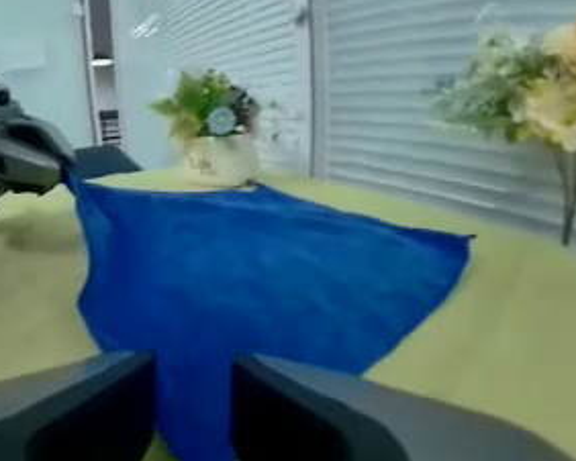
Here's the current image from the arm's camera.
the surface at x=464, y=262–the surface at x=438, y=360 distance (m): 0.125
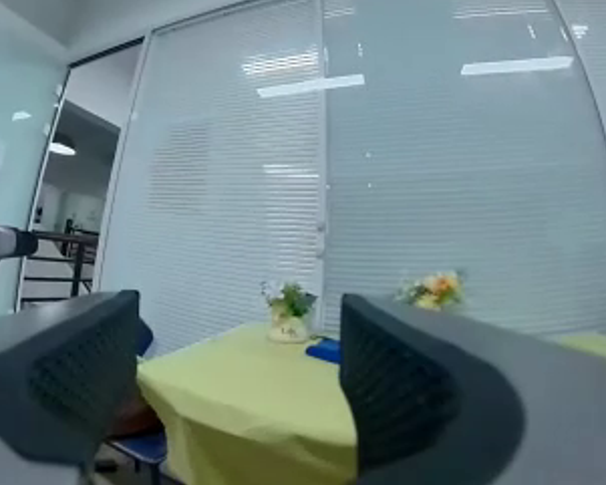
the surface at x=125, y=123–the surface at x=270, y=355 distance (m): 1.384
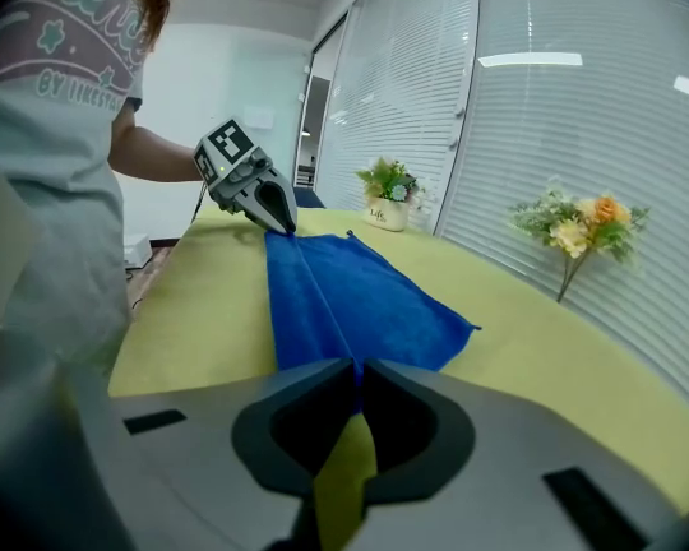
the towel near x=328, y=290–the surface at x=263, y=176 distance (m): 0.233
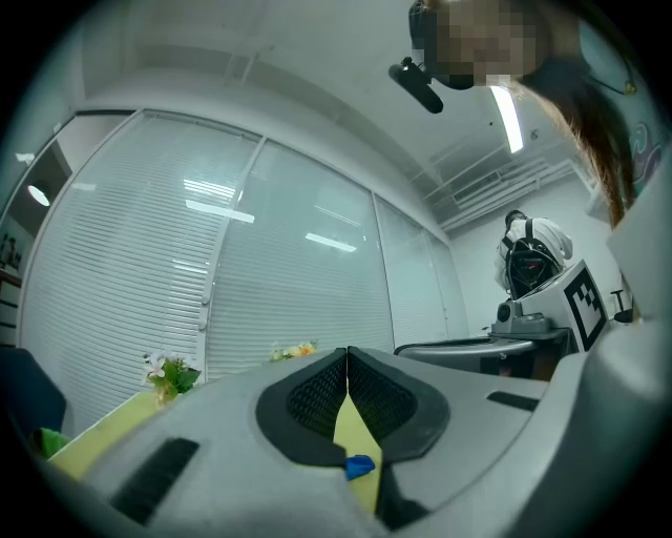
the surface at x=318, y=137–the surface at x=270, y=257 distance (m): 1.371
